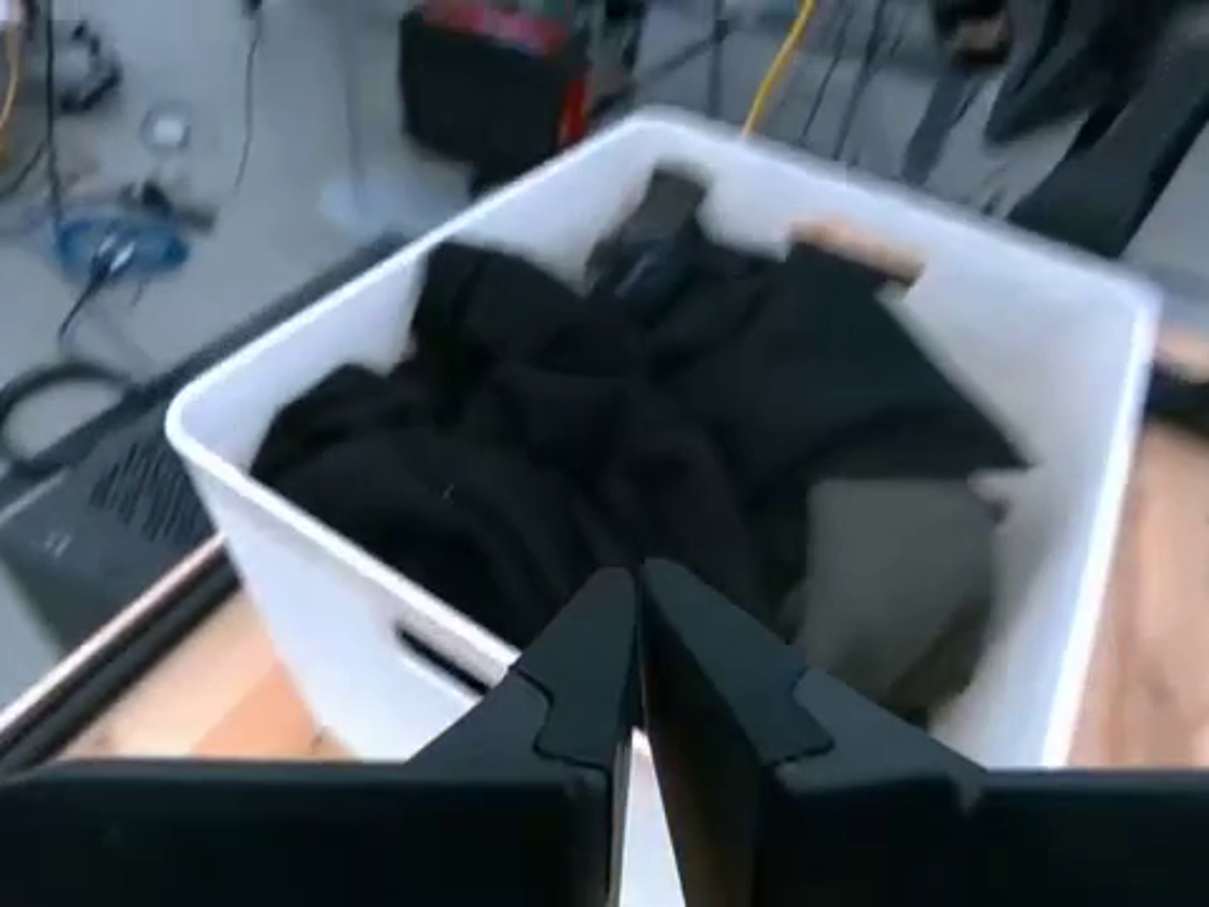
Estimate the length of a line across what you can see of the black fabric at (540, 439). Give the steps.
Physical span ≈ 29.7 cm
Edges: (254, 463), (970, 404)
Apparent span = √((970 - 254)² + (463 - 404)²) = 718 px
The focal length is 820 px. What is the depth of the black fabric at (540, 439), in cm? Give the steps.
Distance from the camera = focal length × physical span / apparent span = 820 × 29.7 / 718 = 33.9 cm
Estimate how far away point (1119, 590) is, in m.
0.59
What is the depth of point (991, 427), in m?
0.34
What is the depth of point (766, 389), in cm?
34.0
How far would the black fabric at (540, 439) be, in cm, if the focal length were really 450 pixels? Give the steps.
Distance from the camera = focal length × physical span / apparent span = 450 × 29.7 / 718 = 18.6 cm
